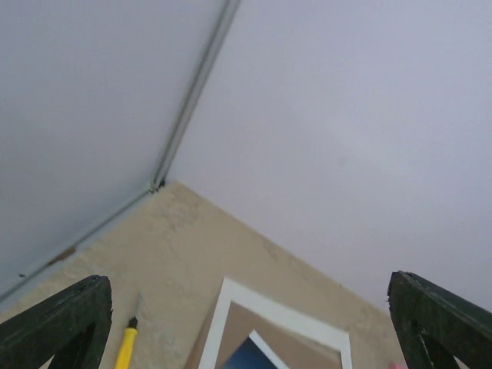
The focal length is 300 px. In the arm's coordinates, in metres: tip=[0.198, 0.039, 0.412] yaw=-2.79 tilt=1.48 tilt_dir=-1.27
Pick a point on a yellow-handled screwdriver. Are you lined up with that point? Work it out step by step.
Yellow-handled screwdriver: pixel (121, 357)
Spot straight below the gripper: below the picture
Offset right in the picture ≈ -0.003 m
Offset up in the picture ≈ 0.162 m
Picture right, in the arm's axes = (cos(yaw), sin(yaw)) = (cos(-2.79), sin(-2.79)) = (-0.939, -0.344)
Picture up, in the arm's axes = (-sin(yaw), cos(yaw)) = (0.344, -0.939)
Move = offset right × picture right + offset up × picture up = -0.003 × (-0.939, -0.344) + 0.162 × (0.344, -0.939) = (0.059, -0.151) m
New position = tip + move = (0.198, 0.039) + (0.059, -0.151) = (0.257, -0.112) m
Length of the move = √(0.059² + (-0.151)²) = 0.162 m
Lined up (within 0.02 m)? 0.162 ≥ 0.02, so no
